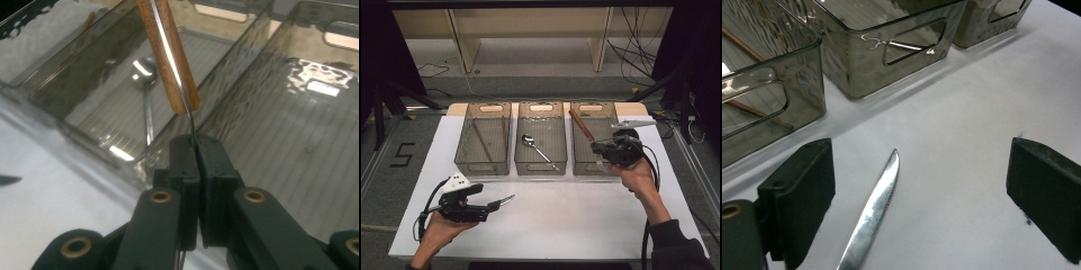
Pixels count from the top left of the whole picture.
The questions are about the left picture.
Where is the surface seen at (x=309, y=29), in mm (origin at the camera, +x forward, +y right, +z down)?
(301, 151, -121)

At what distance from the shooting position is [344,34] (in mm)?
284

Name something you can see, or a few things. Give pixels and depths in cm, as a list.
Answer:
- wood-handled utensil [167,52]: 10.2 cm

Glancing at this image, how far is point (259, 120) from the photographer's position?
287 mm

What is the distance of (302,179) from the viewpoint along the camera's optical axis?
24.5cm

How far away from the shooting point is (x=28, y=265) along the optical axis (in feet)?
0.76

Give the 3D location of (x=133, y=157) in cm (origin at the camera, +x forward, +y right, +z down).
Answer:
(28.5, -5.2, 2.5)

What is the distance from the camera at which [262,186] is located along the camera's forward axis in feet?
0.81

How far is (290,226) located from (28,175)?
12.21 inches

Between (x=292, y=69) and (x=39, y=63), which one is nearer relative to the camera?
(x=292, y=69)

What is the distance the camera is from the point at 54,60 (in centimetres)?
29.0

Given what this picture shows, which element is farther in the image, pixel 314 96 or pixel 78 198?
pixel 314 96

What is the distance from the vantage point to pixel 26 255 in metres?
0.24

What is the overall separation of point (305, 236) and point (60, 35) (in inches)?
19.51

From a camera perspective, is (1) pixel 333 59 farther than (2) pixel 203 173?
Yes

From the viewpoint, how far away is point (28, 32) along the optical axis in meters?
0.40

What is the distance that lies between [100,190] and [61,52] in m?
0.17

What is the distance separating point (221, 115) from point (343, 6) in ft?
0.57
